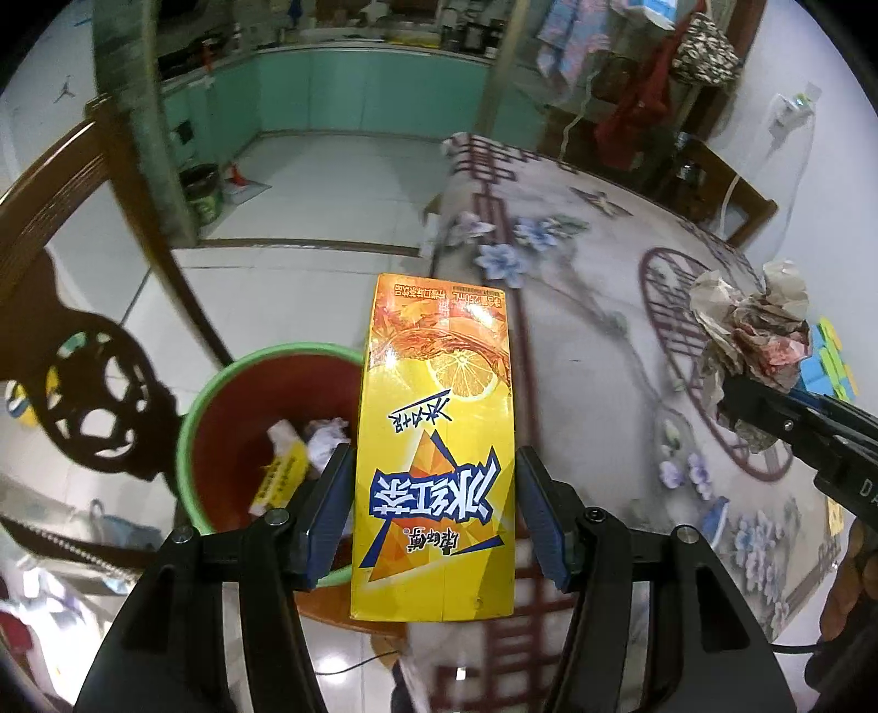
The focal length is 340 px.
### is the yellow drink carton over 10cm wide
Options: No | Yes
No

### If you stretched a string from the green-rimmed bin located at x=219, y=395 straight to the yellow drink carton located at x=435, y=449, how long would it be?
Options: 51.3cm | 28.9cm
28.9cm

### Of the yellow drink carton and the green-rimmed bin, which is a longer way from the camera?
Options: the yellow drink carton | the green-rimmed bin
the green-rimmed bin

